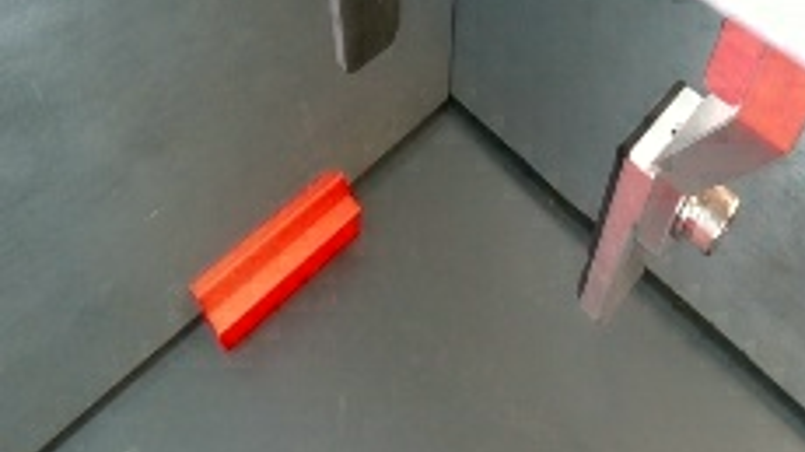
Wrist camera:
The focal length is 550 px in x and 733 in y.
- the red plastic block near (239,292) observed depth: 31.7 cm
